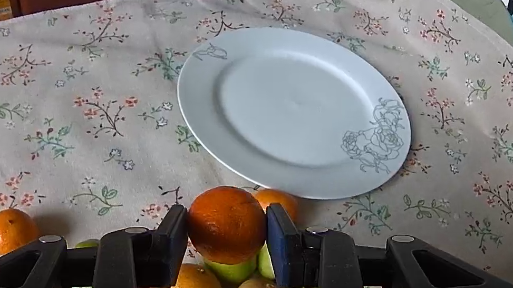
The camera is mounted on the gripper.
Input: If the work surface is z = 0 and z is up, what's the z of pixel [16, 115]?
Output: ~0.0 cm
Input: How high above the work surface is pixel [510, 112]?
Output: ~3.5 cm
